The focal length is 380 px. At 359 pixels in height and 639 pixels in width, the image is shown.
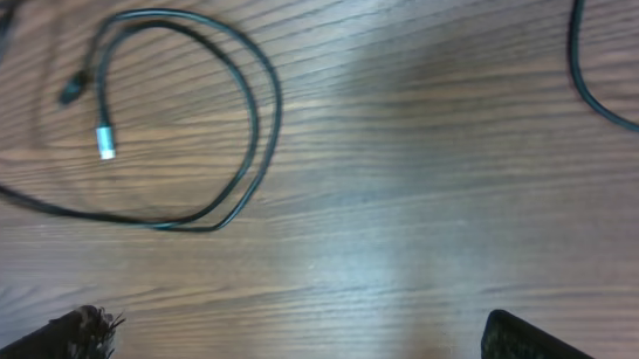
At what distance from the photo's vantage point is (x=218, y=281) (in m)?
0.357

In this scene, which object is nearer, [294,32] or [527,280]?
[294,32]

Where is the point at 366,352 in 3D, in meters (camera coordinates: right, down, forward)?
(0.044, 0.163, 0.354)

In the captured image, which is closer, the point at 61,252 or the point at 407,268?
the point at 407,268

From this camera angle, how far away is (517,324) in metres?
0.085

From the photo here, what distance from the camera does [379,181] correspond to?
0.281 meters

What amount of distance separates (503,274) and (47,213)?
0.425 metres

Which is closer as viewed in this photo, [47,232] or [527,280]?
[527,280]

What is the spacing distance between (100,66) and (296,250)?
216 millimetres

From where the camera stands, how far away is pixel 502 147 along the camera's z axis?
0.831 ft

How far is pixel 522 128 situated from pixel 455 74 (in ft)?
0.179

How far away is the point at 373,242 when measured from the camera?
0.303 meters

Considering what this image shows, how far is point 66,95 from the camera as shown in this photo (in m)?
0.306

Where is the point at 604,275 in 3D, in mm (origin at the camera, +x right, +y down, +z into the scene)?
(200, 68, 274)

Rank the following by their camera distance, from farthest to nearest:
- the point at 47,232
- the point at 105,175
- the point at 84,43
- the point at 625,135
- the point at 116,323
the point at 116,323 > the point at 47,232 > the point at 105,175 > the point at 84,43 > the point at 625,135

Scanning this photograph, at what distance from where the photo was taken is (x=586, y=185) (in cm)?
25.2

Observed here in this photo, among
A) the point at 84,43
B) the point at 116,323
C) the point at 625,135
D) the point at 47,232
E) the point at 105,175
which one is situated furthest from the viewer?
the point at 116,323

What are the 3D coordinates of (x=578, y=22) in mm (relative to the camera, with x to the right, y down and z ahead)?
(143, -87, 218)

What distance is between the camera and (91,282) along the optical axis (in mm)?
399

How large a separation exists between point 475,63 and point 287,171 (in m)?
0.147

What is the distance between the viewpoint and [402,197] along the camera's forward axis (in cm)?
28.2

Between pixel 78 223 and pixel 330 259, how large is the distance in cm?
25.6

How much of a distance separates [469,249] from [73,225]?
37.0cm
